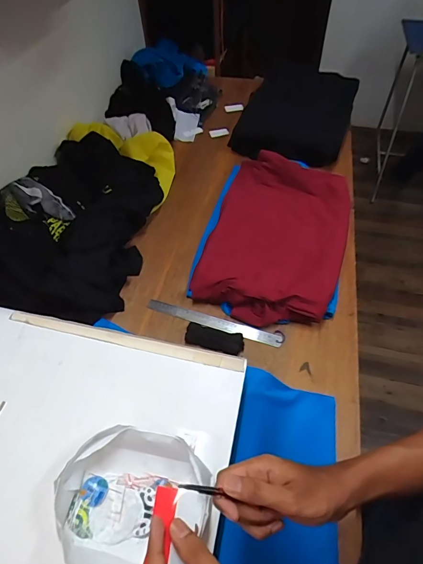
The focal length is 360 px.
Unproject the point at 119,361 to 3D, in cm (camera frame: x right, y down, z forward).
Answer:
(-15.3, 13.2, 60.5)

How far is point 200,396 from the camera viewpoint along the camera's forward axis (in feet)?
1.889

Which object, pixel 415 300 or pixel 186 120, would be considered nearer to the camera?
pixel 186 120

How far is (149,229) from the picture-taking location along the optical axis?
104.1 cm

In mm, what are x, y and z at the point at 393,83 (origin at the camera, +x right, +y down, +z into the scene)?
(1004, -1096, 2009)

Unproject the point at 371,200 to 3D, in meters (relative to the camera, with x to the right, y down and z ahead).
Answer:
(1.007, -0.512, 2.299)

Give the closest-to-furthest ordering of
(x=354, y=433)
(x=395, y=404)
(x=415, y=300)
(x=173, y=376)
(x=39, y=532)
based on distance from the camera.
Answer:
(x=39, y=532), (x=173, y=376), (x=354, y=433), (x=395, y=404), (x=415, y=300)

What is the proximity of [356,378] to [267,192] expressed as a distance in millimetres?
590

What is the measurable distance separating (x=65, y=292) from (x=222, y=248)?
1.330 ft

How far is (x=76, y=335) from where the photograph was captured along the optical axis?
2.087 ft

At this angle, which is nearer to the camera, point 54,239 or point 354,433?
point 354,433

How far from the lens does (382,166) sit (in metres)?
2.209

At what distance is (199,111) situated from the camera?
1.357 m

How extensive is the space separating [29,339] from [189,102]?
1.111 m

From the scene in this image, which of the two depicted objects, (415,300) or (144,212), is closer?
(144,212)

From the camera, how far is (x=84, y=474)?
49.9 cm

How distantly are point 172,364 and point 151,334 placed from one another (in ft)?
0.811

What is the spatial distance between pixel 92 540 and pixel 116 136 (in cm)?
102.7

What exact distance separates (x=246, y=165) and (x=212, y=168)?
0.420ft

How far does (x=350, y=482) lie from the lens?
35.9cm

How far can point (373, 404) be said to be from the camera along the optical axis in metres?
1.496

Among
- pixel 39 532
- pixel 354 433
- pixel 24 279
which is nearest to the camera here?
pixel 39 532

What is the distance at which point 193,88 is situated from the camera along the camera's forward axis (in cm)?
140.9
